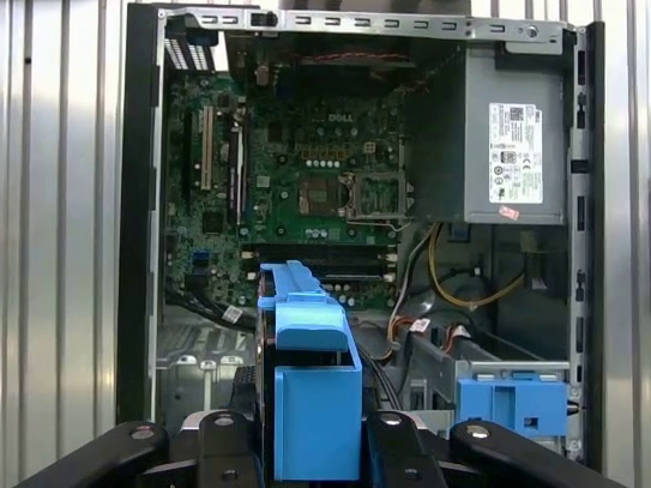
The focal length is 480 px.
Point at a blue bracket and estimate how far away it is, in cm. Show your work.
Location: (317, 398)
Endpoints: (274, 375), (361, 367)
Size in pixels = √((361 - 274)² + (375 - 367)²) = 87 px
Physical size ≈ 2.2 cm
Distance = focal length · physical size / size in pixels = 480 · 2.2 / 87 = 12.1 cm
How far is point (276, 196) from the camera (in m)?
0.50
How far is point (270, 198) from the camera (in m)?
0.50
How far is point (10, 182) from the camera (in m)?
0.51
